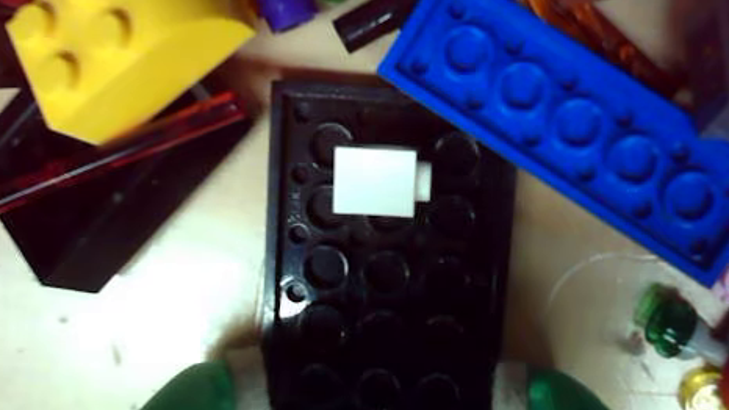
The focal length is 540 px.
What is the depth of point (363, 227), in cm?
9.2
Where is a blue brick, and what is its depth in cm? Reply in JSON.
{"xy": [581, 122], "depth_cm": 8.5}
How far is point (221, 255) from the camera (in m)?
0.10
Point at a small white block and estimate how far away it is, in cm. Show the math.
Position in the image: (376, 180)
Edges: (334, 179), (429, 183)
Size in the image = √((429 - 334)² + (183 - 179)²) = 95 px
True size ≈ 1.5 cm
Distance from the camera = focal length · true size / size in the image = 540 · 1.5 / 95 = 8.5 cm
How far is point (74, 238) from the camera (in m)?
0.09
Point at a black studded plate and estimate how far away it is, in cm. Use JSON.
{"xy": [385, 269], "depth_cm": 9.3}
